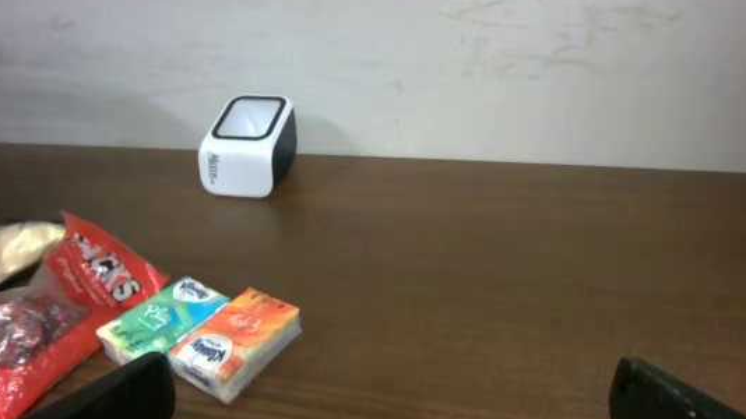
Question: Tell me whether the jaws would still fall short of the red crinkly plastic snack packet at pixel (23,338) once pushed 300 mm along their axis. (Y/N)
Answer: N.

Question: How far left or right should I steer the arm to line up with the red crinkly plastic snack packet at pixel (23,338) (millimeters)?
Answer: left: 234

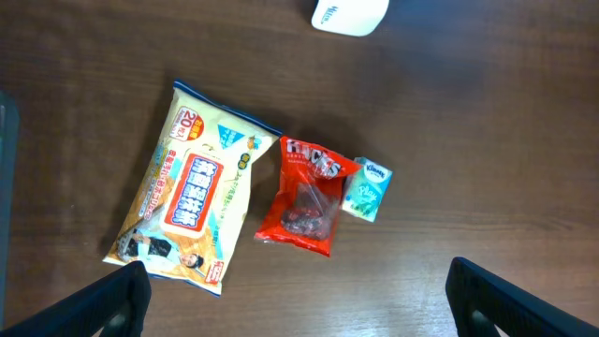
Question: Tell me whether the jaws would still fall short of the red crinkly plastic snack packet at pixel (300,221) once pushed 150 mm along their axis. (Y/N)
Answer: Y.

